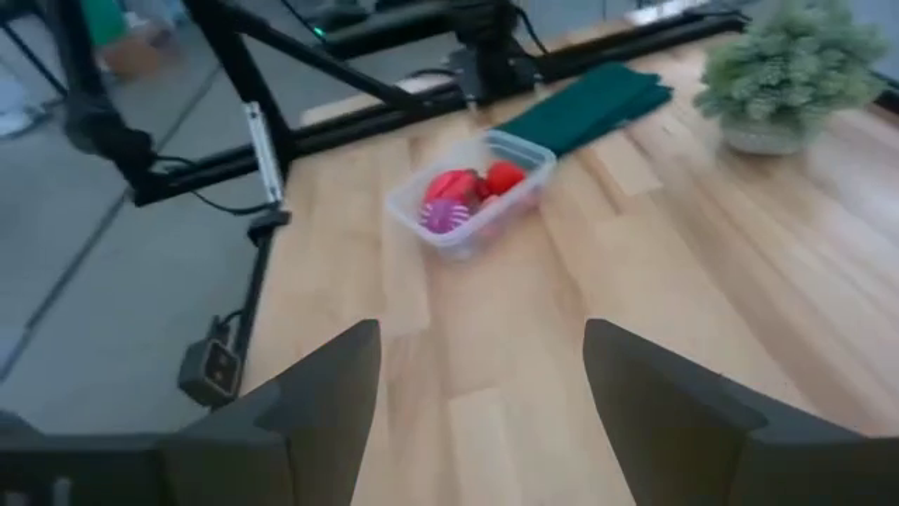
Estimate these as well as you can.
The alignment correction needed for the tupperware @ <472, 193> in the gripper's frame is 1.8 cm right and 5.6 cm down.
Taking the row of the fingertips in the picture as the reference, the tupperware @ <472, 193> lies above it.
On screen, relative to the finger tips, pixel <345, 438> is lower.
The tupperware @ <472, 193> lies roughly 41.0 cm from the fingertips.
